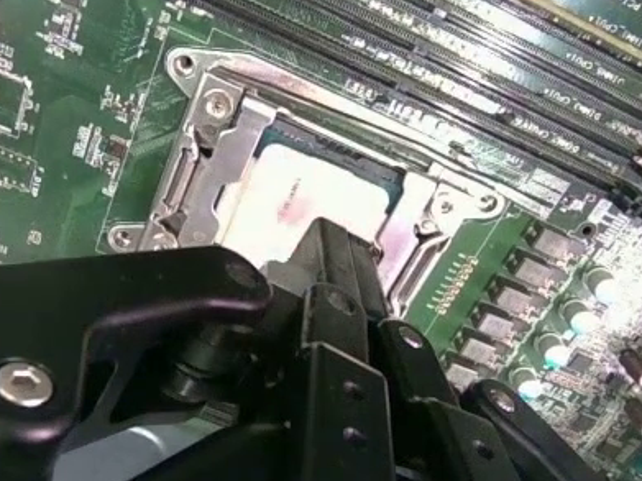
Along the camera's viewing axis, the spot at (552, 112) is 183 millimeters out.
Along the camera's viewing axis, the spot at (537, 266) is 198 millimeters out.
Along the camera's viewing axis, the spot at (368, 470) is 79 millimeters out.
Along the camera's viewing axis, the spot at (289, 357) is 110 millimeters out.
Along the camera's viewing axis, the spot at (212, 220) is 189 millimeters out.
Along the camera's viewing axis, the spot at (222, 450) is 81 millimeters out.
